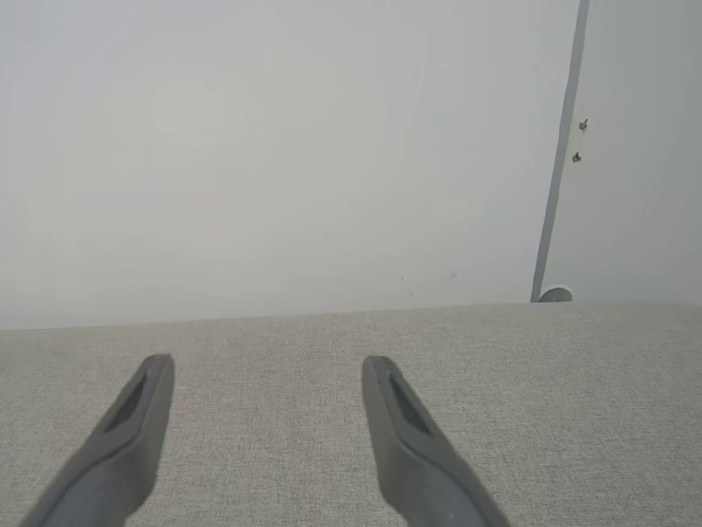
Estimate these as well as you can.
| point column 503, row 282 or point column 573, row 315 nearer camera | point column 573, row 315 |
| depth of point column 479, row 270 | 64.5 centimeters |
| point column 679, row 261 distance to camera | 72.1 centimeters |
